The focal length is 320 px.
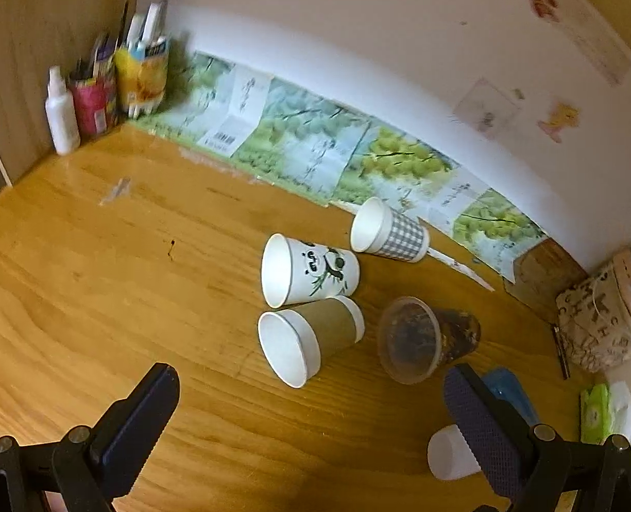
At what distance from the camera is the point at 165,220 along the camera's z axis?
34.0 cm

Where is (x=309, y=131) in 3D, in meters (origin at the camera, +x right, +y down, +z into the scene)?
(-0.009, -0.197, 0.472)

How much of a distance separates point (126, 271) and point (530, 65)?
0.543 metres

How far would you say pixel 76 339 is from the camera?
236 millimetres

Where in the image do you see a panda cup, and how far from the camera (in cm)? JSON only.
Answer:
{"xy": [308, 271], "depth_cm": 29.4}

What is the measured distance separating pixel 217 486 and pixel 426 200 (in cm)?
49.8

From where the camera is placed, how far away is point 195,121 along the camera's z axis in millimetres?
447

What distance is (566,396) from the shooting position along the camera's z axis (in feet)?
1.369

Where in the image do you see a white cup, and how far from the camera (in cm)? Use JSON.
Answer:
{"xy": [449, 454], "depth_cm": 25.5}

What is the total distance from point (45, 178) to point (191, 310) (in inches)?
11.72

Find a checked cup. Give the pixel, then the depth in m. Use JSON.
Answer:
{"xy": [388, 232], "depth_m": 0.367}

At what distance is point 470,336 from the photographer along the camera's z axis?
32.3 centimetres

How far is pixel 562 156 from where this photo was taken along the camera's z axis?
1.148 feet

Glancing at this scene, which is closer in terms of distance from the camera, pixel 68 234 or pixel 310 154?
pixel 68 234

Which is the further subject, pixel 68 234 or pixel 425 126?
pixel 425 126

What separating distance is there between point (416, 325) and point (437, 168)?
0.879 ft

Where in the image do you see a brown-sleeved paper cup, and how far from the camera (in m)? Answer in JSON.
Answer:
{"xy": [308, 338], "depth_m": 0.255}

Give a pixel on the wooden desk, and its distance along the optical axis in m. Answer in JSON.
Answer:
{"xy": [76, 302], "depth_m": 0.254}

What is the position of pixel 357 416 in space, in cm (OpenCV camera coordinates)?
(4.5, 16.5, 29.4)

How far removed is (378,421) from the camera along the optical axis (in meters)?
0.298

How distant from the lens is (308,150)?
0.489m

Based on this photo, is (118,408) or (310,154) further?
(310,154)

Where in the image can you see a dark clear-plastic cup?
[426,338]
